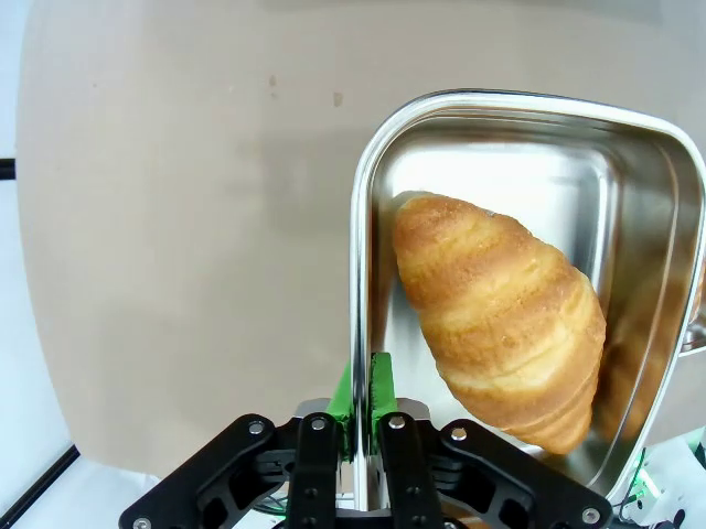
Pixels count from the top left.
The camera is 34.1 cm above the work surface.
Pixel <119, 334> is 0.0 cm above the work surface.
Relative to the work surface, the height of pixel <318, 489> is 27.3 cm.
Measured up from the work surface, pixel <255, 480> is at 25.8 cm.
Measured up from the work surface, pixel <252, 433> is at 25.3 cm.
